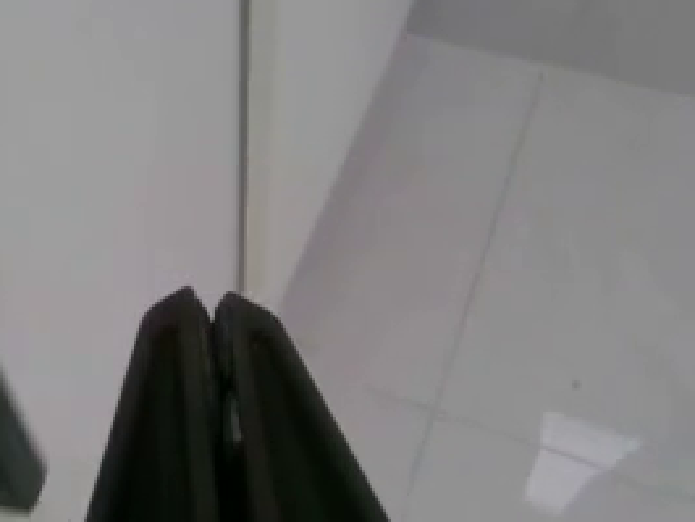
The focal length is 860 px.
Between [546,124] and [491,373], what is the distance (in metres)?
0.365

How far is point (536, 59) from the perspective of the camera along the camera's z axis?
3.920 ft

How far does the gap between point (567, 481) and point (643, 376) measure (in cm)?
14.7

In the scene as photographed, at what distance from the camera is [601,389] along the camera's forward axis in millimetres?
904

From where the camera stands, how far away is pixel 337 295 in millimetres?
930

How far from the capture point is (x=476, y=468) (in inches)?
32.75

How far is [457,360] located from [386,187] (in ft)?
0.774

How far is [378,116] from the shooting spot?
3.602ft

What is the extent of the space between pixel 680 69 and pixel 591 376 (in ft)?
1.490

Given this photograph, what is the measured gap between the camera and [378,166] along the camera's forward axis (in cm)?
104.8

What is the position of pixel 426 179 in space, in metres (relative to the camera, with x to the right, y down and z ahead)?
(0.082, -0.091, 1.044)

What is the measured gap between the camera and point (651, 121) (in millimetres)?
1139

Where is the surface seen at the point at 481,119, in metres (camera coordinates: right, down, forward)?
(0.151, -0.168, 1.114)

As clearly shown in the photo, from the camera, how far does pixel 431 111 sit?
1.113 meters

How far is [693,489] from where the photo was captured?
851mm

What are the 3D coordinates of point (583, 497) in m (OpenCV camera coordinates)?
(0.210, 0.219, 0.830)
